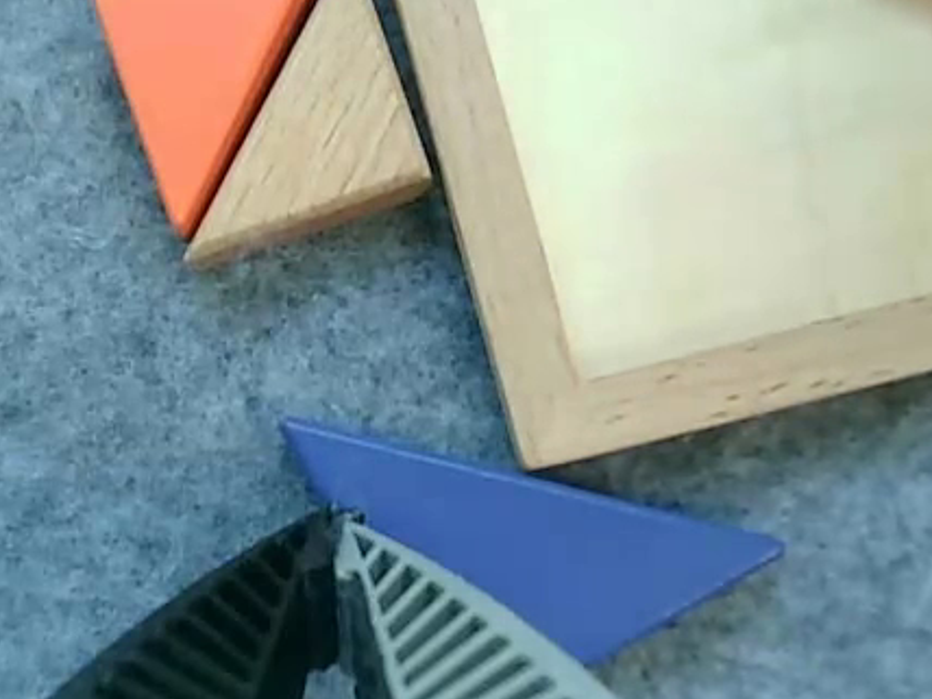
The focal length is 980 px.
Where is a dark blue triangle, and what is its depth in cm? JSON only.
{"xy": [595, 569], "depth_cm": 12.0}
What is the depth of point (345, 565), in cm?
11.3
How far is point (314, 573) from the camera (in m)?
0.11
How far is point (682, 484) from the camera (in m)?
0.13
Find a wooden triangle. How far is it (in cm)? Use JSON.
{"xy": [327, 155], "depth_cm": 12.7}
